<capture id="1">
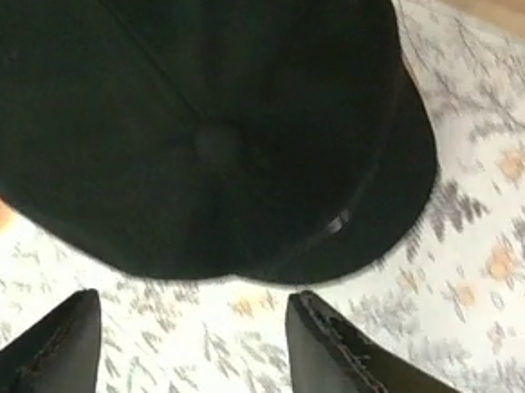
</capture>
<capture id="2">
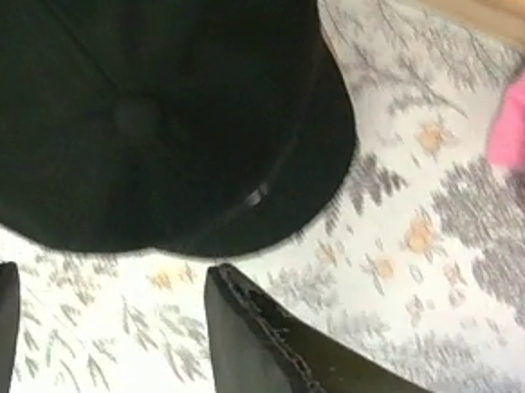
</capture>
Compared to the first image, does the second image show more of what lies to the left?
no
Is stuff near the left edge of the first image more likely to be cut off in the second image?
yes
